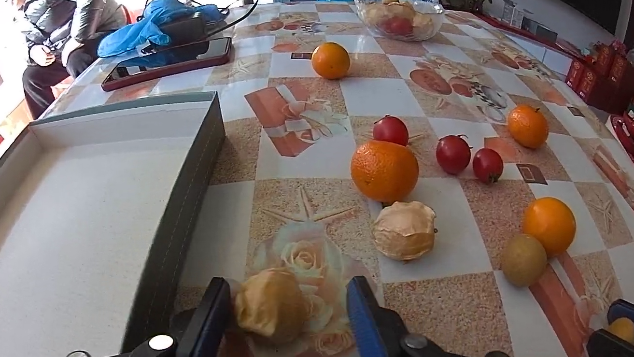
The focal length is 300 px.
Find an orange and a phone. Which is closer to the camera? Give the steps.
Orange: pixel (384, 169), depth: about 13.5 cm
Phone: pixel (204, 53), depth: about 29.5 cm
Depths: 13.5 < 29.5
Closer to the camera: orange
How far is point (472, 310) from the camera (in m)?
0.113
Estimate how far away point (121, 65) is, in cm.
31.2
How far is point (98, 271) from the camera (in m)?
0.135
